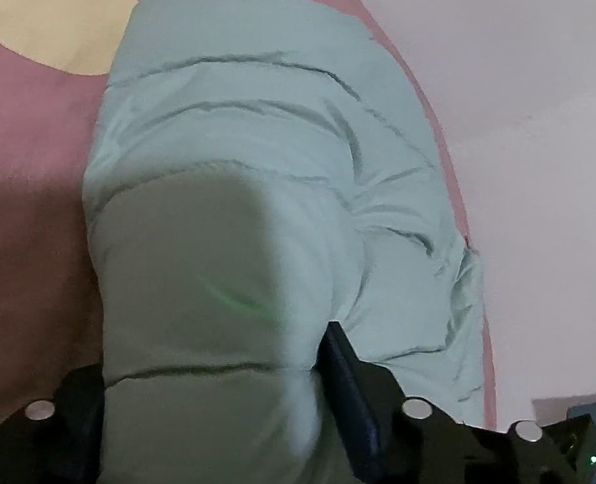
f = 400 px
(1) How far does the pale blue-green puffer jacket at x=257, y=180 lie from the point of view of this shot? I need it in cm. No need to be exact. Return JSON.
Solution: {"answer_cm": 11}
(2) The spot at x=57, y=283 is how far from the camera? I need it in cm. No need to be exact. Return JSON.
Solution: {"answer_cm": 11}
(3) What is the distance between the camera and the spot at x=2, y=312? I need it in cm. No need to be exact. Return JSON.
Solution: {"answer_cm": 9}
(4) For this image, determine the depth of the spot at x=198, y=281. I need it in cm. No need to be exact. Return JSON.
Solution: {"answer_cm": 10}
(5) Give the 3D distance separating the spot at x=57, y=283 and the pale blue-green puffer jacket at x=257, y=180. I need it in cm. No need to be exact. Return JSON.
Solution: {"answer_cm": 7}
(6) Estimate depth: the spot at x=6, y=368. I need it in cm. No need to be exact. Return JSON.
Solution: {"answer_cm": 9}
(7) Which is the closer of the two, the spot at x=301, y=437 or the spot at x=214, y=138? Return JSON.
Solution: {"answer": "spot at x=301, y=437"}
